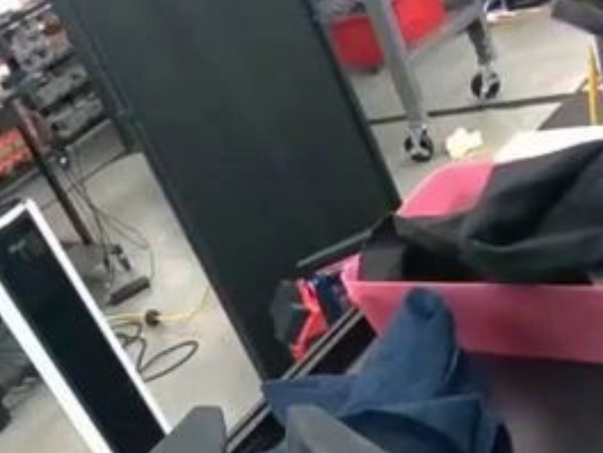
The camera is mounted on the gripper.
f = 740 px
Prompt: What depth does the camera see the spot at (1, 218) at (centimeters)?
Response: 128.8 centimeters.

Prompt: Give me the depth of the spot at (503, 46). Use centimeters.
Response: 414.9 centimeters.

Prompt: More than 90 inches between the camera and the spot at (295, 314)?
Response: No.

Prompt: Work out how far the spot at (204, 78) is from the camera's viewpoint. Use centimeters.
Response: 177.0 centimeters.

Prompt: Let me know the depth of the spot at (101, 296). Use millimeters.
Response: 3260 millimeters.

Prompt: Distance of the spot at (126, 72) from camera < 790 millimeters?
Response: No.

